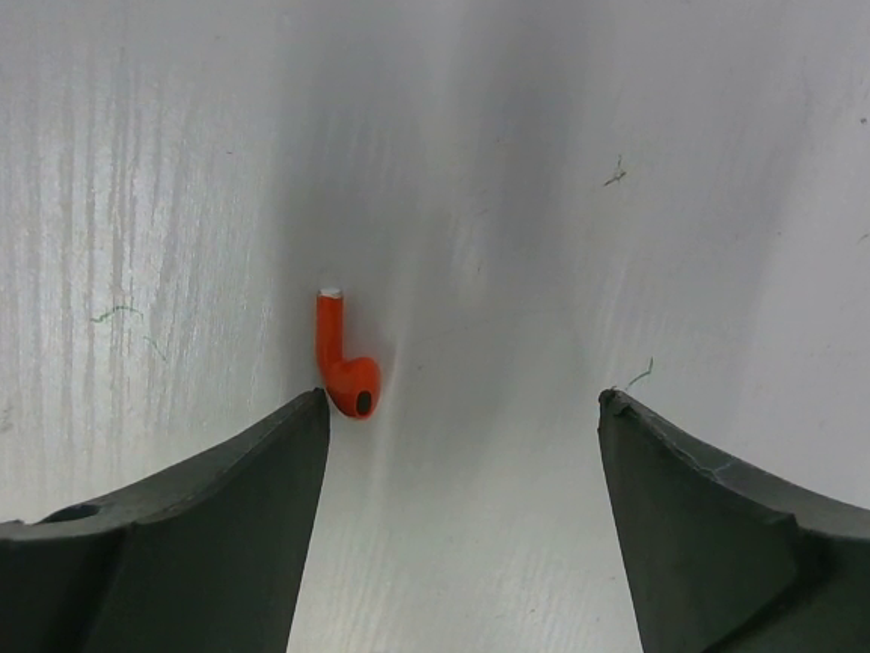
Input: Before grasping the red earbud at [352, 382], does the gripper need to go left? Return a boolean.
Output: True
